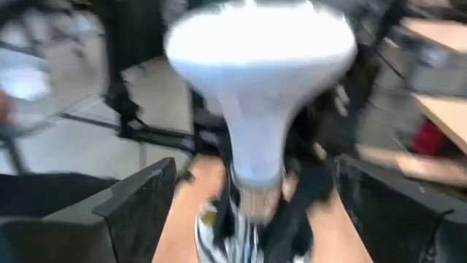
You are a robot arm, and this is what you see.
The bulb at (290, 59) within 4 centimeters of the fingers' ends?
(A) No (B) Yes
(A) No
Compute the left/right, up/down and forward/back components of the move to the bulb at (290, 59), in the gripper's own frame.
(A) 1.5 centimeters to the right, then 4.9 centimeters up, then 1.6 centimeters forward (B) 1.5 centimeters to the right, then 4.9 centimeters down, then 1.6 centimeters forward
(A) 1.5 centimeters to the right, then 4.9 centimeters up, then 1.6 centimeters forward
